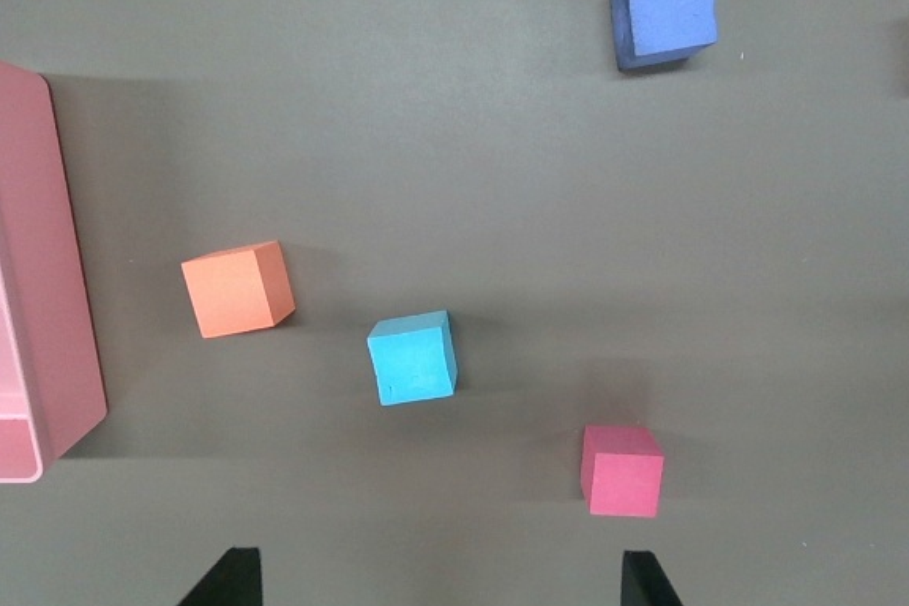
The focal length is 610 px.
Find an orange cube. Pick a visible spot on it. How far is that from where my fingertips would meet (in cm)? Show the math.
Where the fingertips would meet: pixel (444, 564), depth ≈ 16.4 cm
Orange cube: pixel (237, 291), depth ≈ 47.5 cm
Ahead = object depth - fingertip depth = 47.5 - 16.4 = 31.1 cm
Right of the fingertips ≈ -18.1 cm
Down from the fingertips ≈ -9.5 cm
Distance = √(ahead² + right² + down²) = √(31.1² + (-18.1)² + (-9.5)²) = 37.2 cm
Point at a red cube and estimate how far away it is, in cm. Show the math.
Pixel: (624, 471)
Edge pixels: (620, 517), (623, 427)
Span in the image = √((623 - 620)² + (517 - 427)²) = 90 px
Physical span ≈ 8.0 cm
Distance from the camera = focal length · physical span / span in the image = 610 · 8.0 / 90 = 54.2 cm
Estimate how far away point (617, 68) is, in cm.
48.8
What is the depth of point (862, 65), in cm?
48.6
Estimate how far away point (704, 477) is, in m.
0.586
